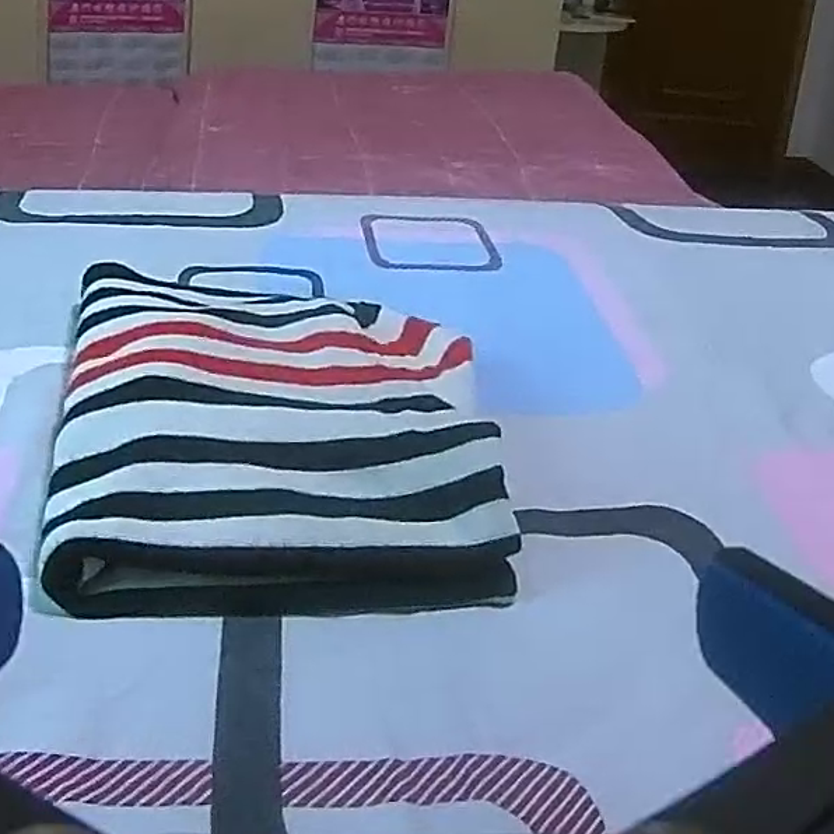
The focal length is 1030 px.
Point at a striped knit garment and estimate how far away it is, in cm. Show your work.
Location: (252, 452)
Edges: (56, 436), (503, 479)
Apparent size = sqrt((503 - 56)^2 + (479 - 436)^2) = 449 px
Actual size ≈ 20.5 cm
Depth = focal length * actual size / apparent size = 1030 * 20.5 / 449 = 47.0 cm
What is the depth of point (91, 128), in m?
2.077
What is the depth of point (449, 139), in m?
2.026
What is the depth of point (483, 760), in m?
0.342
